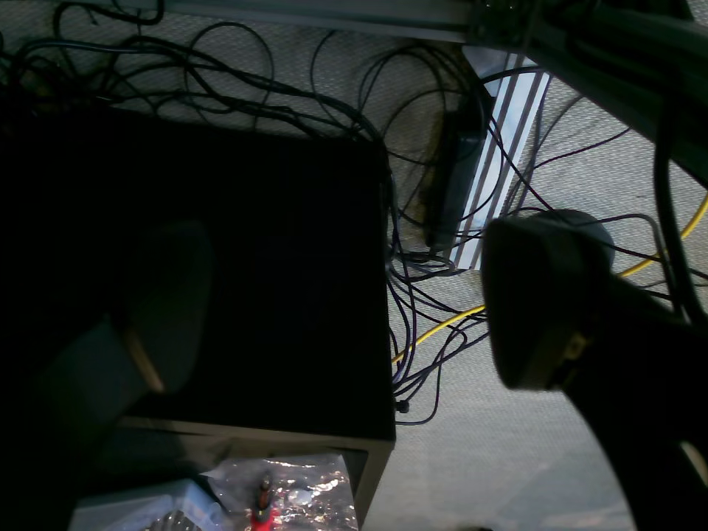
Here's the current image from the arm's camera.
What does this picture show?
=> A dim view from between two dark gripper fingers shows a large black box-like object beside a tangle of cables on a grey floor, with a clear plastic bag at the bottom.
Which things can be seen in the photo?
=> Gripper fingers, a black box-like object, many cables, metal bars and a clear plastic bag are in view.
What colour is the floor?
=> The floor is grey.
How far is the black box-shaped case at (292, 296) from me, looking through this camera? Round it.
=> About 35 cm.
